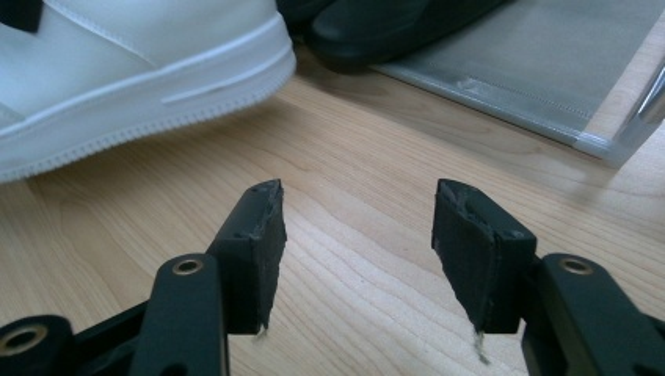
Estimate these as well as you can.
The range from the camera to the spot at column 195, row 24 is 198 mm.
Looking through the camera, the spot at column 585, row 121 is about 220 mm away.
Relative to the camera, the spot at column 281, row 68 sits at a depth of 244 mm.
